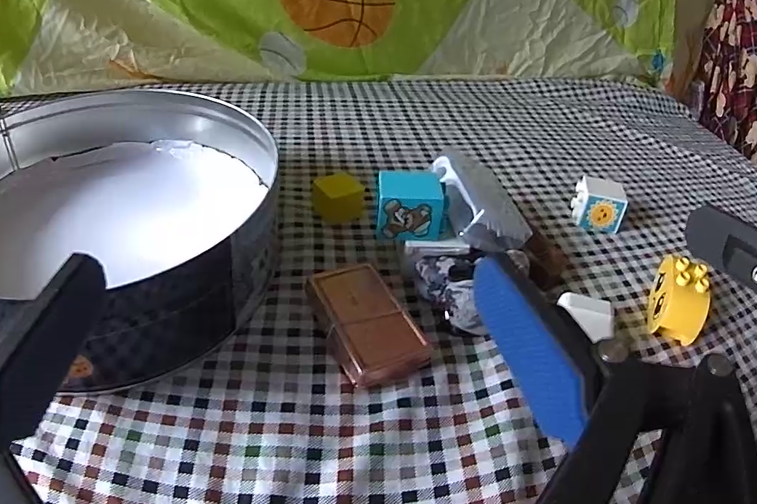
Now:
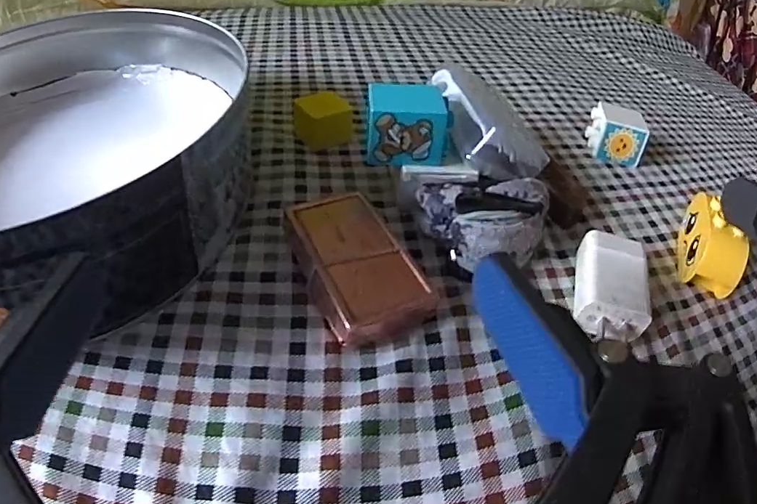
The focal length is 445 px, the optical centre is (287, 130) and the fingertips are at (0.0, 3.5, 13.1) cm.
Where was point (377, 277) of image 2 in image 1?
[383, 333]
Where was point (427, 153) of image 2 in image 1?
[427, 231]
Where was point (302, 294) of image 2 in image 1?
[321, 346]
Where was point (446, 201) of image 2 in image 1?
[441, 271]
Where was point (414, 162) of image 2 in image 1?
[415, 238]
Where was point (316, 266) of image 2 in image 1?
[334, 324]
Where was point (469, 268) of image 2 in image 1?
[459, 325]
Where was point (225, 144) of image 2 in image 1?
[262, 226]
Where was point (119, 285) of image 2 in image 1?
[171, 339]
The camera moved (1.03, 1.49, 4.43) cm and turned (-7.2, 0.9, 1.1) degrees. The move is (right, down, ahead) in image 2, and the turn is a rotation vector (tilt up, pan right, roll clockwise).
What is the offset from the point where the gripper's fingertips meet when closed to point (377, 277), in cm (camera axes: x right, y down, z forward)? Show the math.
Same point in image 1: (383, 333)
Lens distortion: too large to triangulate
Depth by eye ≈ 17.1 cm
Right of the camera ≈ 3.6 cm
Down from the camera ≈ 6.0 cm
Offset = (right, down, depth) - fingertips = (3.6, 6.0, 17.1) - (0.0, 3.5, 13.1) = (3.6, 2.5, 4.0) cm
Between the fingers? no
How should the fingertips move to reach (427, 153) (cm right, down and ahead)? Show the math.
Same point in image 1: (427, 231)
Lens distortion: too large to triangulate
Depth by eye ≈ 21.4 cm
Right of the camera ≈ 7.0 cm
Down from the camera ≈ 1.2 cm
Offset = (right, down, depth) - fingertips = (7.0, 1.2, 21.4) - (0.0, 3.5, 13.1) = (7.0, -2.3, 8.3) cm
Between the fingers? no
